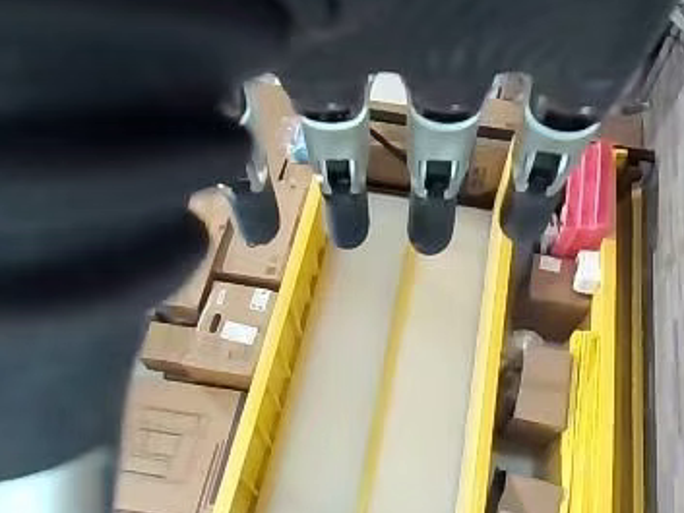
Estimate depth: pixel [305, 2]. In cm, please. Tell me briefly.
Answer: The range from the camera to pixel [305, 2] is 7.1 centimetres.
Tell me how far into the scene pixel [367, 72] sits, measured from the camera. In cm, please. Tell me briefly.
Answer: Pixel [367, 72] lies at roughly 9.6 centimetres from the camera.
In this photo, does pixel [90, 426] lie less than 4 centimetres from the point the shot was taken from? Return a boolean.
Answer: False
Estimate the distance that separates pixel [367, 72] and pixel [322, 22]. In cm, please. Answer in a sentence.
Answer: Measured in 3D, the distance from pixel [367, 72] to pixel [322, 22] is 2.2 centimetres.
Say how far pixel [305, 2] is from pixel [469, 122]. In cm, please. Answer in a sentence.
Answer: The actual distance between pixel [305, 2] and pixel [469, 122] is close to 7.3 centimetres.
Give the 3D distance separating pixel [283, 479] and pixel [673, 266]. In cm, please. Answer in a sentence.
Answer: Taking depth into account, pixel [283, 479] and pixel [673, 266] are 152.9 centimetres apart.
